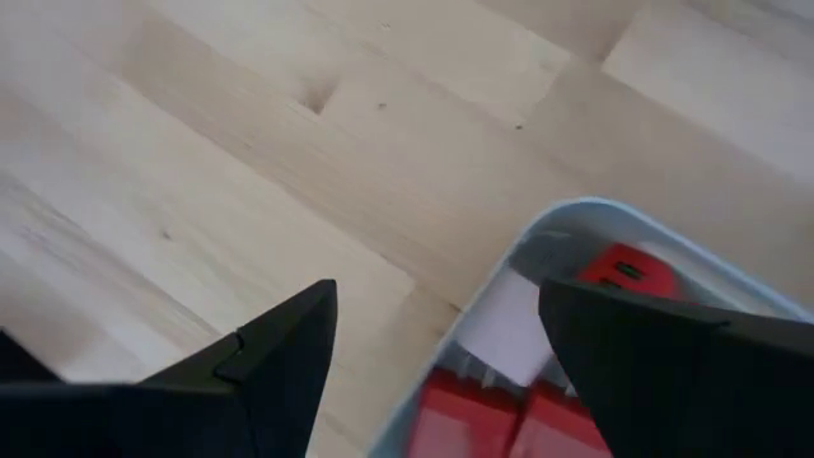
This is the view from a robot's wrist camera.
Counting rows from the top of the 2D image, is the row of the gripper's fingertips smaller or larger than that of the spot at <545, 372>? smaller
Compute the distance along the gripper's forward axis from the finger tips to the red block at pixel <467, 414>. 5.4 centimeters
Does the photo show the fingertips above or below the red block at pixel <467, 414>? above
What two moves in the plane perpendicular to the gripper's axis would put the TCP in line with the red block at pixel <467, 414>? 1.8 centimeters right and 9.3 centimeters down
